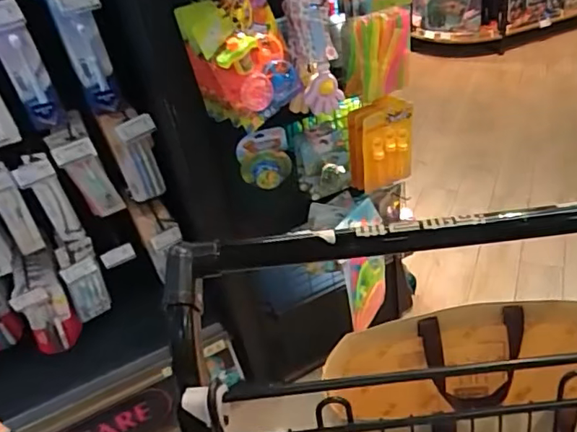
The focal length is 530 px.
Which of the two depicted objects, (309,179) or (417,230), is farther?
(309,179)

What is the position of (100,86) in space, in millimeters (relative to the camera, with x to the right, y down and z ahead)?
(-386, -275, 1203)

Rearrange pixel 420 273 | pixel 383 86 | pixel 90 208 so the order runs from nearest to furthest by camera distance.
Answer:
1. pixel 383 86
2. pixel 90 208
3. pixel 420 273

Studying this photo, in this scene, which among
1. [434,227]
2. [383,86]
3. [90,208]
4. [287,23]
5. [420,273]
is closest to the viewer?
[434,227]

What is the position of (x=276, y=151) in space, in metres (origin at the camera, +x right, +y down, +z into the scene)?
(-0.020, -0.133, 1.098)

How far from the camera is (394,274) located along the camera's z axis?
5.477 feet

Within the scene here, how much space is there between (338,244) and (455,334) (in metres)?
0.244

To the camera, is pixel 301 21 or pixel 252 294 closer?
pixel 301 21

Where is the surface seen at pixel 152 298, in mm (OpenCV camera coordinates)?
(-380, 237, 1642)

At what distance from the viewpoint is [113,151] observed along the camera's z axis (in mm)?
1386

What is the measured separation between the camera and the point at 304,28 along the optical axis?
1046 millimetres

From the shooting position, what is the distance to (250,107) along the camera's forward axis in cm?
97.7

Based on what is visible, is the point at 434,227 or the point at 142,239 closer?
the point at 434,227

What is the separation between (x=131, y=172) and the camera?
1434 mm

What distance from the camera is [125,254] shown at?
1.371m

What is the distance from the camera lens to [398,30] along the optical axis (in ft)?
3.729

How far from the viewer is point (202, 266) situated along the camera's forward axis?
0.477 meters

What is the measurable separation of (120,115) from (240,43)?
0.521m

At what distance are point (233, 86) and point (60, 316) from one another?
2.750ft

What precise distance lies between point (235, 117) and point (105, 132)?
1.516ft

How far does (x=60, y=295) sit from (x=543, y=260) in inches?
64.90

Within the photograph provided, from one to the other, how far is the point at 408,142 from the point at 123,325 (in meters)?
0.931

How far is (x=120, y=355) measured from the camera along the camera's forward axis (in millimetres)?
1491
